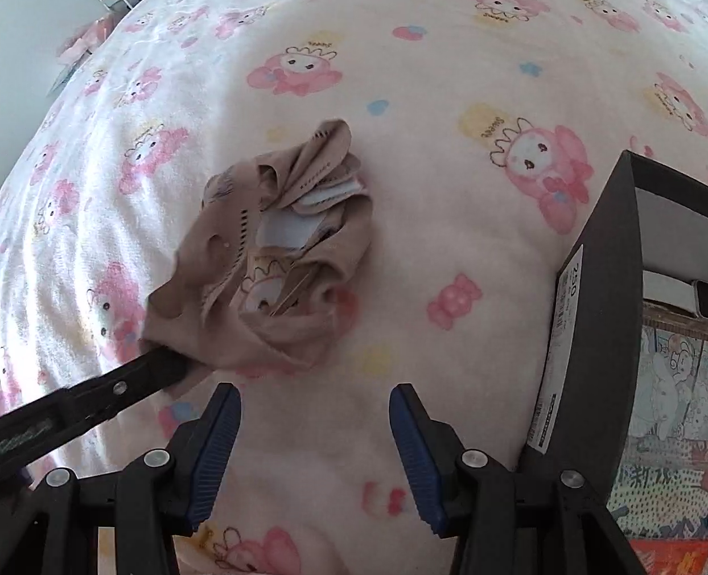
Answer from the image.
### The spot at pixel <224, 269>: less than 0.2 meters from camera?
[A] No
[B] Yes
[B]

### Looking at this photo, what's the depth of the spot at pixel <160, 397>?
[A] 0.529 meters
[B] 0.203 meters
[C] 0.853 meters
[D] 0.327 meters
[B]

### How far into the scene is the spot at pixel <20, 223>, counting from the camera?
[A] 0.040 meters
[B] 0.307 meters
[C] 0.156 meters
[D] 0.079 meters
[B]

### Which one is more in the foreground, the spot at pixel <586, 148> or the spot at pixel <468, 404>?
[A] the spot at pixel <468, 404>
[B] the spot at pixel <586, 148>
[A]

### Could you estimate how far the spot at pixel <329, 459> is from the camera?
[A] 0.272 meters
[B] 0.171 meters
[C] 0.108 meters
[B]

